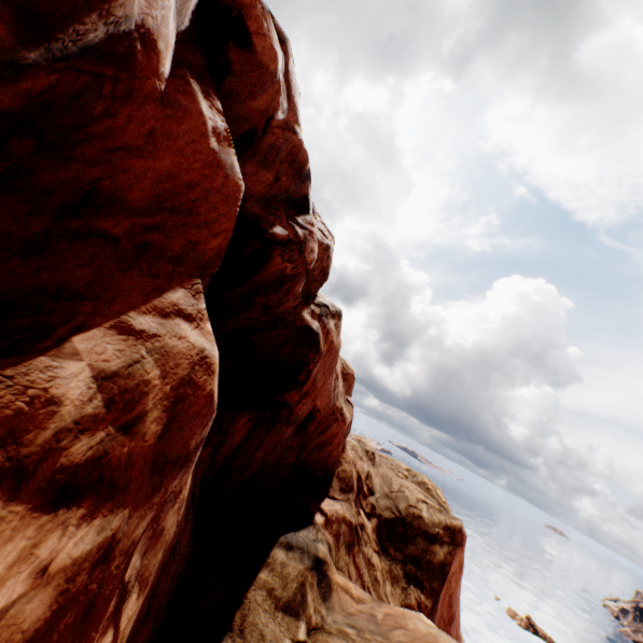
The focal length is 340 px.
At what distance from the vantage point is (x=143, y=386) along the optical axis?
3.69 m

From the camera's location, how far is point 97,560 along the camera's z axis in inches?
123

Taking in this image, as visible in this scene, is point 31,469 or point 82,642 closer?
point 31,469

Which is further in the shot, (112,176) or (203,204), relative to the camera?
(203,204)

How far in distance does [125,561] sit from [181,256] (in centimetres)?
382

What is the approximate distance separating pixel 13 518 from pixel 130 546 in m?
1.78

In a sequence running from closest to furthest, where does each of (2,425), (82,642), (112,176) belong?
1. (2,425)
2. (82,642)
3. (112,176)

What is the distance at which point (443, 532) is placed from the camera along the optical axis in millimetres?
15237

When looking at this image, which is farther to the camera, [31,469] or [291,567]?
[291,567]

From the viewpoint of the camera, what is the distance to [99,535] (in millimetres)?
3095

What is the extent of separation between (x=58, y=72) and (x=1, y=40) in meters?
0.57

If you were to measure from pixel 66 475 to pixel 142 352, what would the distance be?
4.46 feet

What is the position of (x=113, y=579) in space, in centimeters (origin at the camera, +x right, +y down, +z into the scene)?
(-211, 261, 350)

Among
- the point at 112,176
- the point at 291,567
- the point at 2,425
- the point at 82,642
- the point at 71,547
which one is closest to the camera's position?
the point at 2,425

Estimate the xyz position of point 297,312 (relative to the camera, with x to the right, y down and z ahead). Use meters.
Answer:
(-0.69, -0.25, 9.61)

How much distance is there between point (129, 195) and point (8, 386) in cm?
243

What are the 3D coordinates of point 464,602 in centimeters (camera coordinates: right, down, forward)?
(3127, 6171, 7820)

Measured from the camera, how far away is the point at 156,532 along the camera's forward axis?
4.48 metres

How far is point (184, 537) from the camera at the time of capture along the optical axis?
634 cm

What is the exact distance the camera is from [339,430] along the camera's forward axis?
12.8 m

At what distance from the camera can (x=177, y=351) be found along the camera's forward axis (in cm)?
436

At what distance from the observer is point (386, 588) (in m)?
12.6

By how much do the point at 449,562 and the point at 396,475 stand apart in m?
6.22
